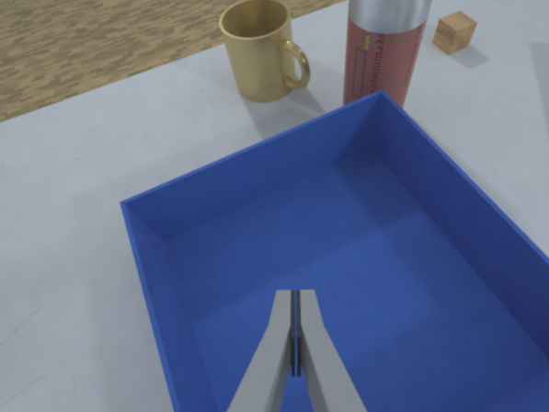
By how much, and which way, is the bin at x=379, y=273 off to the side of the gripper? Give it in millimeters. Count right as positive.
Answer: 73
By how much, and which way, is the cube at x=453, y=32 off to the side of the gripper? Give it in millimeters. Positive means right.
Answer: 191
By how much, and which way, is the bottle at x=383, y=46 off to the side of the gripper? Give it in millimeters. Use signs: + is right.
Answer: 74
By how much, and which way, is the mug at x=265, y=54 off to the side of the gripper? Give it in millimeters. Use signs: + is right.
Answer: -31
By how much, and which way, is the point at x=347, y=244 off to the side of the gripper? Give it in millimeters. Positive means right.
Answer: 48
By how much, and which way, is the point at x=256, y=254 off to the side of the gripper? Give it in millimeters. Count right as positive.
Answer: -35
